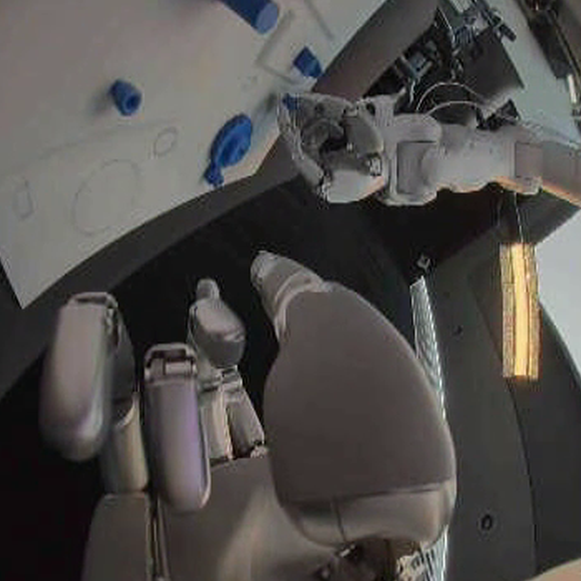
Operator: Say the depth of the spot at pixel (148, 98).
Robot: 4.5 in.
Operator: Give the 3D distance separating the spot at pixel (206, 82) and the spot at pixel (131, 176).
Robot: 3.5 in.
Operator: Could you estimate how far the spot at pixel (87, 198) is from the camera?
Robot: 4.7 in.
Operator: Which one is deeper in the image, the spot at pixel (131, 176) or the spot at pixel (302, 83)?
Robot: The spot at pixel (302, 83).
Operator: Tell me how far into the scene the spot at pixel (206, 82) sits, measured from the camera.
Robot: 5.8 in.
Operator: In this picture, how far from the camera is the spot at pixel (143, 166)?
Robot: 6.2 in.
